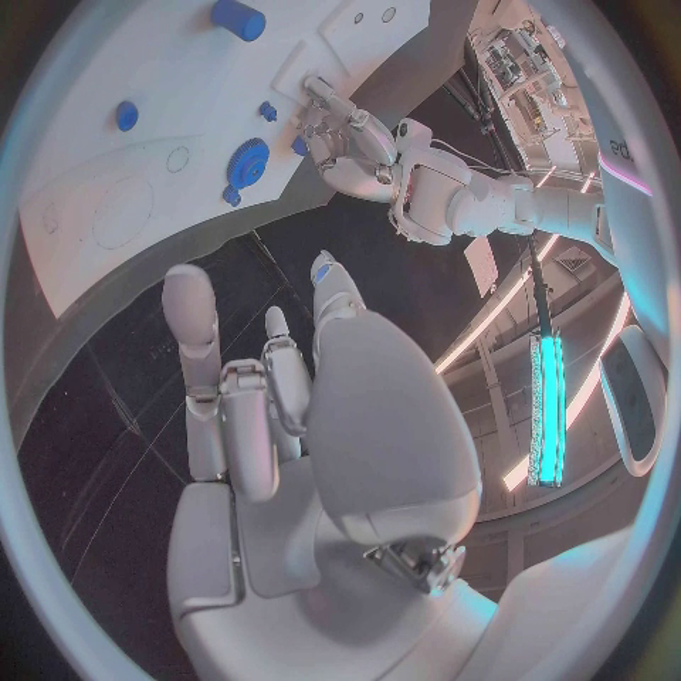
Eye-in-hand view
depth to the spot at column 309, row 170: 37cm.
camera-to-spot at column 490, row 433 distance: 208cm.
range to the spot at column 484, row 464: 201cm.
lens-to-spot at column 302, row 263 distance: 98cm.
the spot at column 410, row 278 vs the spot at column 178, row 413 closest: The spot at column 178, row 413.
3D distance between the spot at column 490, row 433 and the spot at column 484, row 464: 37cm.
the spot at column 178, row 413 → the spot at column 302, row 263 length: 81cm.
the spot at column 410, row 278 to the spot at column 495, row 280 dist: 68cm.
